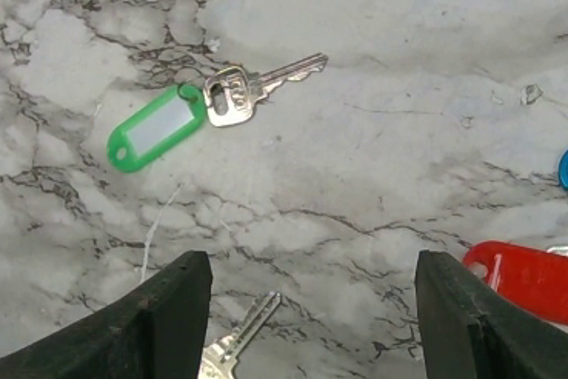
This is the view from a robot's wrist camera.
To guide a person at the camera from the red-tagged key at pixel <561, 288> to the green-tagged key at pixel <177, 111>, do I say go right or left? Left
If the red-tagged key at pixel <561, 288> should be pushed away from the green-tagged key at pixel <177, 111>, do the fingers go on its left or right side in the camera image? Left
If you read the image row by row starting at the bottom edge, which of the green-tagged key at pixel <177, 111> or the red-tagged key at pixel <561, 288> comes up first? The red-tagged key
